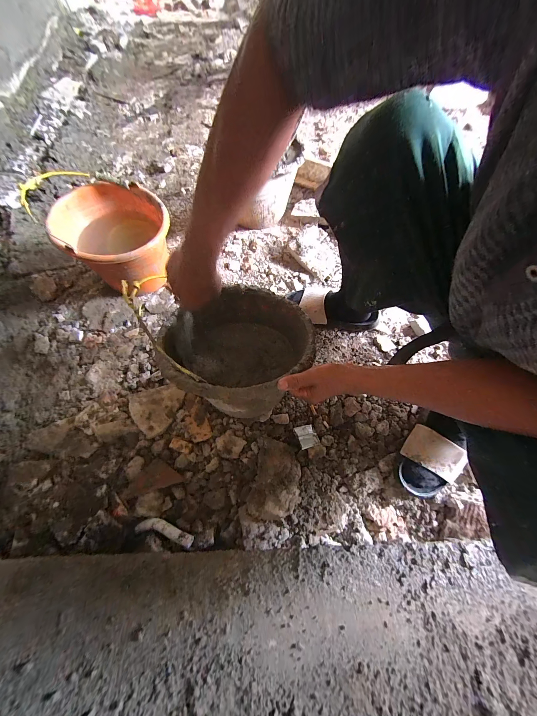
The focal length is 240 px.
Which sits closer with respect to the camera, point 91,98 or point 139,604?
point 139,604

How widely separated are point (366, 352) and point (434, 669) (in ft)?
1.810

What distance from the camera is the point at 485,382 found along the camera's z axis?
274 mm

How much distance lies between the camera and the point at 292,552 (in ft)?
1.367

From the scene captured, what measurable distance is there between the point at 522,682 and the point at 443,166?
724 mm

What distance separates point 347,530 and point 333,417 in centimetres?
22.4

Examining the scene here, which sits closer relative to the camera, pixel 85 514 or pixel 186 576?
pixel 186 576

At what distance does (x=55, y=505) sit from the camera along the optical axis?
522 millimetres

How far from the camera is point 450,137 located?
0.283m

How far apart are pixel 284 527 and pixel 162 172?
1245 mm

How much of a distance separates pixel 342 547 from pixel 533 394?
0.369 meters

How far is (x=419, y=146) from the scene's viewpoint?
0.291 metres

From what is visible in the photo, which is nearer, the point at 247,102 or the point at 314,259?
the point at 247,102

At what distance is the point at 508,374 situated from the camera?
26.7 centimetres

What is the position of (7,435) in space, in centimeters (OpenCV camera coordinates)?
(-63.7, 18.9, 59.0)

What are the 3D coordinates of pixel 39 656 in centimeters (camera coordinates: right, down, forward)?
(-35.4, 46.2, 37.4)

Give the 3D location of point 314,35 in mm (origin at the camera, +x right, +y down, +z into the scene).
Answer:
(33, -227, 170)

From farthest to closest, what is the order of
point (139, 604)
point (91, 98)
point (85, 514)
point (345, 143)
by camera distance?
point (91, 98)
point (85, 514)
point (139, 604)
point (345, 143)

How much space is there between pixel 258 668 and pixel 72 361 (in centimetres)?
74.4

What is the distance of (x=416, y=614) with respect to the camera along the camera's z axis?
0.379m

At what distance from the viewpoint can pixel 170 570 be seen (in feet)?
1.333

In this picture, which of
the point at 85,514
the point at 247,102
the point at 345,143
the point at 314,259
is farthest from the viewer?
the point at 314,259

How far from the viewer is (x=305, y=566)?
40.5 cm
